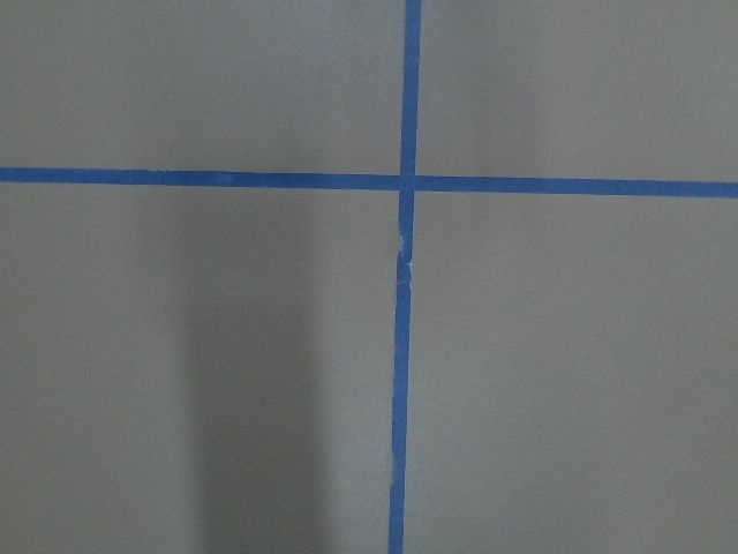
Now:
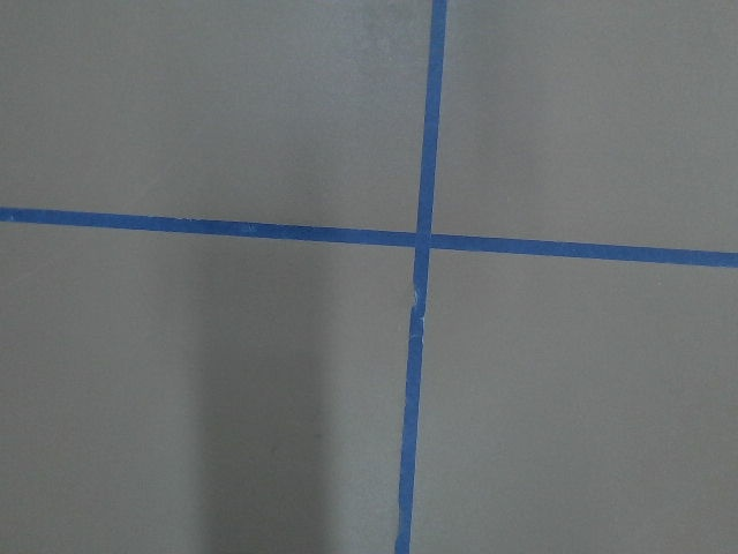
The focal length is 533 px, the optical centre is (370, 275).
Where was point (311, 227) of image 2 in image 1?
[291, 174]
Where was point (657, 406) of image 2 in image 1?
[653, 344]
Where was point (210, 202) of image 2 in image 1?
[184, 152]
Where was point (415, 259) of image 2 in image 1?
[400, 202]
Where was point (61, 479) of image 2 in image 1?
[52, 440]
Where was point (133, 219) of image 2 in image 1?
[105, 173]
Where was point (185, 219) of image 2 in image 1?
[159, 171]
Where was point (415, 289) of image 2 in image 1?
[401, 233]
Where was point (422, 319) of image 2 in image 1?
[409, 264]
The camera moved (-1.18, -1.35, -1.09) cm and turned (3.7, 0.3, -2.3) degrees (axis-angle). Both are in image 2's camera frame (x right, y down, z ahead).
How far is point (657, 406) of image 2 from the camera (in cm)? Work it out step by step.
Same point in image 1: (653, 344)
Lens distortion: small
With the camera's turn undone = (653, 344) rotated by (-3.7, -0.3, 2.3) degrees = (649, 390)
Shift in y = 390 − 406 = -16 px
Pixels from centre = 390 − 275 = 115 px
Depth = (focal length × move down − pixels from centre × move ahead) ÷ shift = (533 × (-1.35) − 115 × (-1.09)) ÷ (-16) = (-719.55 − (-125.35)) ÷ (-16) = -594.2 ÷ (-16) = 37.1 cm
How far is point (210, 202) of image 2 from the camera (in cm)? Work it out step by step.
Same point in image 1: (184, 152)
Lens distortion: small
With the camera's turn undone = (184, 152) rotated by (-3.7, -0.3, 2.3) degrees = (188, 180)
Shift in x = 188 − 210 = -22 px
Pixels from centre = 188 − 370 = -182 px
Depth = (focal length × move right − pixels from centre × move ahead) ÷ shift = (533 × (-1.18) − (-182) × (-1.09)) ÷ (-22) = (-628.94 − 198.38) ÷ (-22) = -827.32 ÷ (-22) = 37.6 cm
